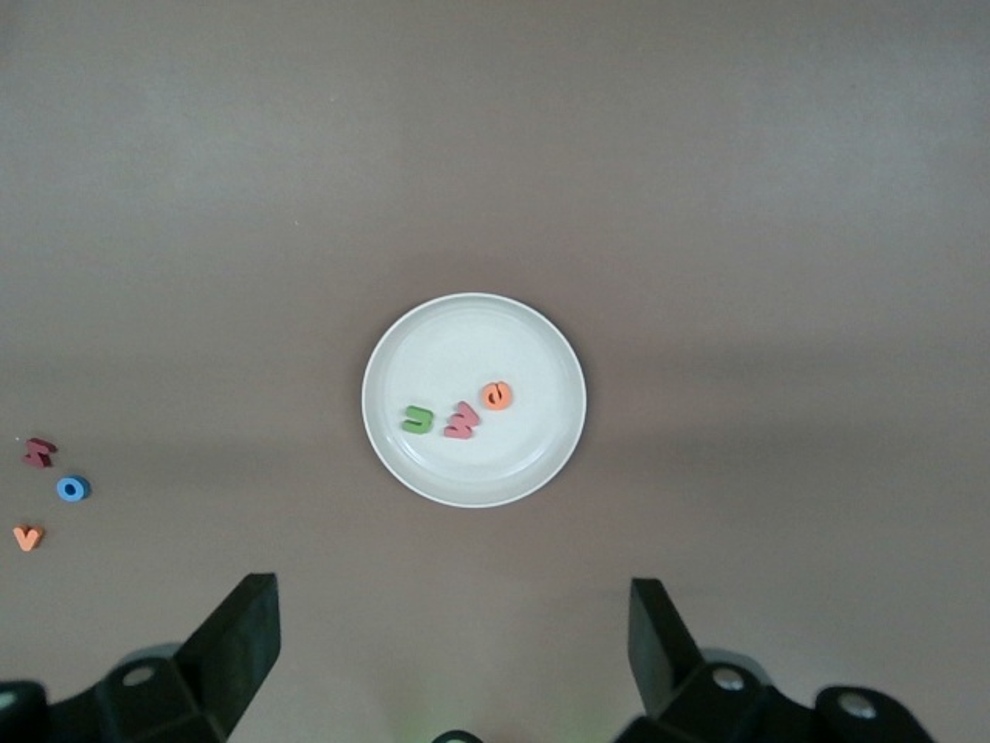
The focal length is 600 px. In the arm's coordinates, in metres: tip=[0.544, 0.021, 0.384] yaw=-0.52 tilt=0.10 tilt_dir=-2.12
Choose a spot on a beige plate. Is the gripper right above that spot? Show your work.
Beige plate: at (464, 333)
Spot straight below the gripper: (483, 349)
Gap right in the image ≈ -0.017 m
Gap up in the image ≈ 0.015 m
Image right, in the arm's axes = (cos(yaw), sin(yaw)) = (cos(-0.52), sin(-0.52)) = (0.868, -0.497)
Image up, in the arm's axes = (-sin(yaw), cos(yaw)) = (0.497, 0.868)
Move = gap right × image right + gap up × image up = -0.017 × (0.868, -0.497) + 0.015 × (0.497, 0.868) = (-0.007, 0.021) m
Goal = tip + move = (0.544, 0.021) + (-0.007, 0.021) = (0.537, 0.042) m
Length of the move = √((-0.007)² + 0.021²) = 0.022 m
Lined up (within 0.02 m)? 0.022 ≥ 0.02, so no
